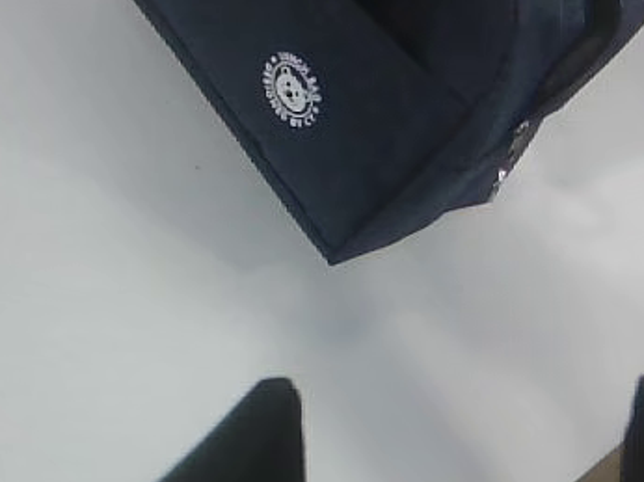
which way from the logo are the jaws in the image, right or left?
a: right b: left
a
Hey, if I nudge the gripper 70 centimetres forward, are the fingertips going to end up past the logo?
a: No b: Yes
b
